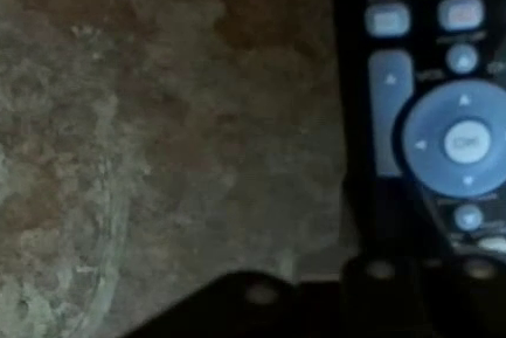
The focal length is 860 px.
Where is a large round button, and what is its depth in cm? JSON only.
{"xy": [463, 140], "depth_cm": 15.8}
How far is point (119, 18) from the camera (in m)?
0.200
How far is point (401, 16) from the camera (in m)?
0.154
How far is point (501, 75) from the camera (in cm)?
15.5
